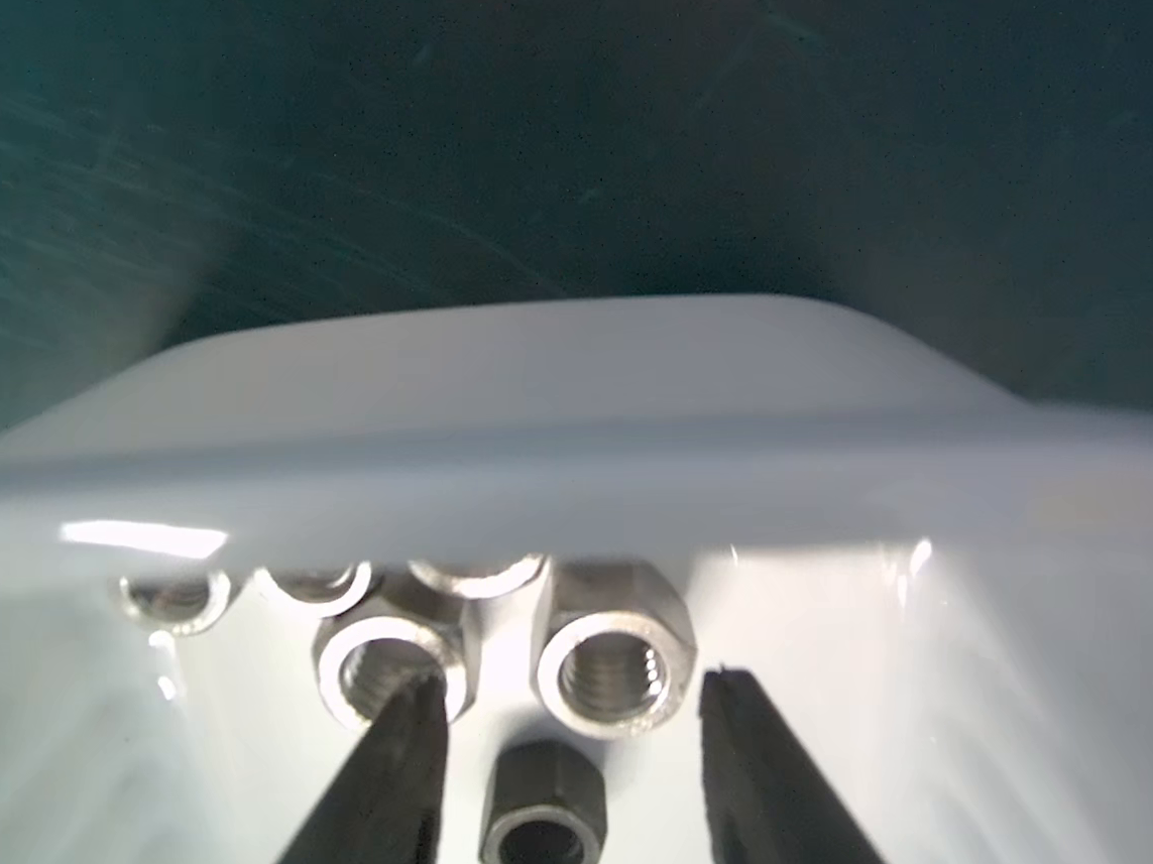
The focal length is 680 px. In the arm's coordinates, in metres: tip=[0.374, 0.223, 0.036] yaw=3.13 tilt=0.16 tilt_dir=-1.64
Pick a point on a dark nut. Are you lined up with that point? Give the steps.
Dark nut: at (544, 824)
Spot straight below the gripper: (557, 700)
Offset right in the picture ≈ -0.003 m
Offset up in the picture ≈ -0.027 m
Picture right, in the arm's axes = (cos(yaw), sin(yaw)) = (cos(3.13), sin(3.13)) = (-1.000, 0.012)
Picture up, in the arm's axes = (-sin(yaw), cos(yaw)) = (-0.012, -1.000)
Move = offset right × picture right + offset up × picture up = -0.003 × (-1.000, 0.012) + (-0.027) × (-0.012, -1.000) = (0.003, 0.027) m
Goal = tip + move = (0.374, 0.223) + (0.003, 0.027) = (0.377, 0.250) m
Length of the move = √(0.003² + 0.027²) = 0.027 m
Lined up (within 0.02 m)? 0.027 ≥ 0.02, so no
